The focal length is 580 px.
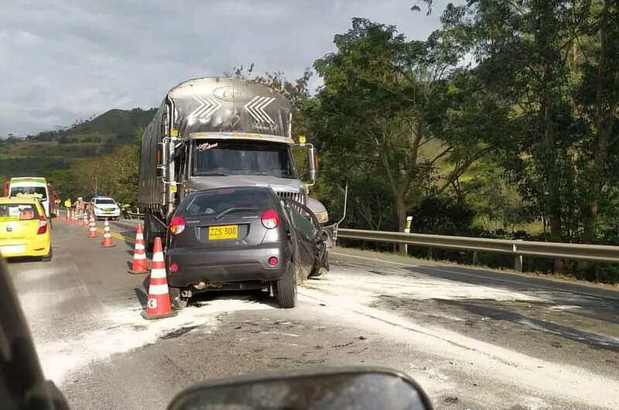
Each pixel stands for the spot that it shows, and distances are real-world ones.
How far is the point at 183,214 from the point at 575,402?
5.13m

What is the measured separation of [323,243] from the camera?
9883 millimetres

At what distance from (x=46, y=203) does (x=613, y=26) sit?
26760 millimetres

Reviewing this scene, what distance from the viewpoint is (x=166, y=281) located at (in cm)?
730

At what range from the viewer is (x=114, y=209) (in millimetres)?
43438

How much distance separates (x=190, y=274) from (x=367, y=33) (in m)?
17.5

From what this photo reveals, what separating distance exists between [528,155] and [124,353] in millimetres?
14831

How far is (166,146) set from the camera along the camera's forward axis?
11.4 meters

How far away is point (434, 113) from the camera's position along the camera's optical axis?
71.4ft

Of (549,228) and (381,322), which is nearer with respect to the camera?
(381,322)

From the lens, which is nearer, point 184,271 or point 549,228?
point 184,271

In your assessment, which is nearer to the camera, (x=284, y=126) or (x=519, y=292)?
(x=519, y=292)

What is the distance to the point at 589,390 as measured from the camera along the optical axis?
4.40 m

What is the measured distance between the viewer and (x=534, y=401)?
4125mm

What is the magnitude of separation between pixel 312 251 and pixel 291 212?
73cm

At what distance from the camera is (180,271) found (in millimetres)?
7188

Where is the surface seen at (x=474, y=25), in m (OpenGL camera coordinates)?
(5.36, 5.81, -18.78)

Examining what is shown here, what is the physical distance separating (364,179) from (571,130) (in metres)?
11.7

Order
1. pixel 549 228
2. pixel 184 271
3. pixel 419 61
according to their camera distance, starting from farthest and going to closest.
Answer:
pixel 419 61
pixel 549 228
pixel 184 271

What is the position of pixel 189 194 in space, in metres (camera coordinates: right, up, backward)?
(-1.71, 0.15, -8.26)

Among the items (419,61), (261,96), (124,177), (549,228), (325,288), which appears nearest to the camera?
(325,288)

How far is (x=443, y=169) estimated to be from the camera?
1037 inches

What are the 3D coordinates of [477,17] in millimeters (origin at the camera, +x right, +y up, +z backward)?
(5388, 6035, -18609)
